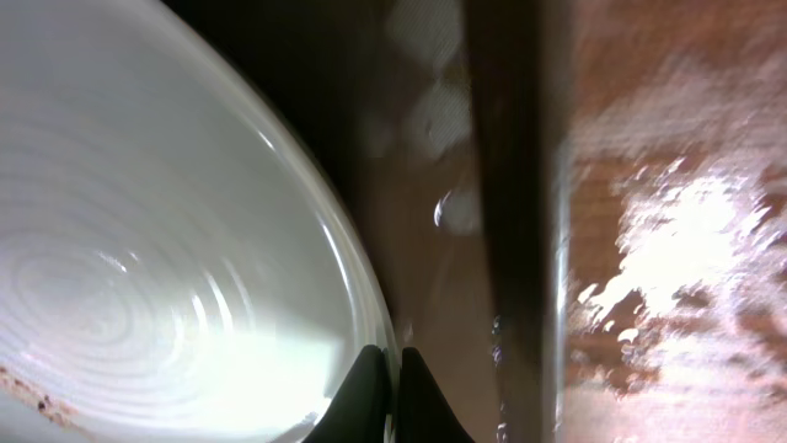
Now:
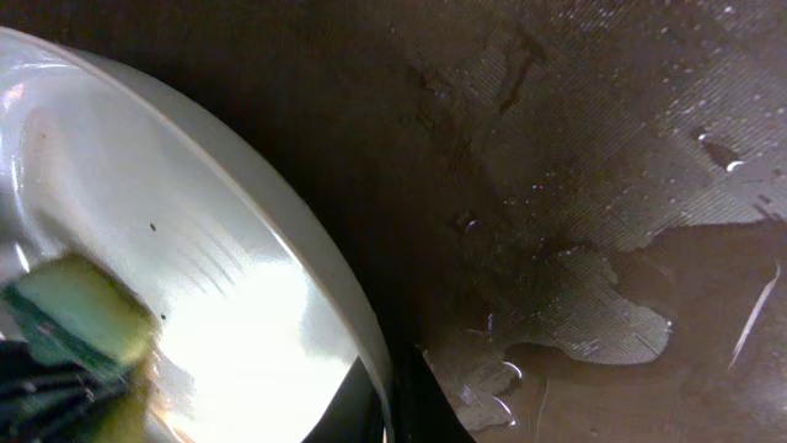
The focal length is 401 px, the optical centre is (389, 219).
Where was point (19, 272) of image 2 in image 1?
out of view
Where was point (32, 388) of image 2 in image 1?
out of view
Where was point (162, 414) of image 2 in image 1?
out of view
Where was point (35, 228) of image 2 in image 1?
out of view
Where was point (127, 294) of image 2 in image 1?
out of view
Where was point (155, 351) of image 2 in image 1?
out of view
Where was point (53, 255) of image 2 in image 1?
out of view
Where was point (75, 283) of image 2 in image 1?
out of view
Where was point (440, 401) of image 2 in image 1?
on the gripper
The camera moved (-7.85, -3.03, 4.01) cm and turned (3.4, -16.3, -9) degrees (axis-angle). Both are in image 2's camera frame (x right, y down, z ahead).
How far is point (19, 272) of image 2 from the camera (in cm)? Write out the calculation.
Same point in image 1: out of view, so can't triangulate
Depth by eye ~ 15.7 cm
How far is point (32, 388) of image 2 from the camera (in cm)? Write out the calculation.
Same point in image 1: out of view, so can't triangulate
Depth by eye ~ 12.9 cm
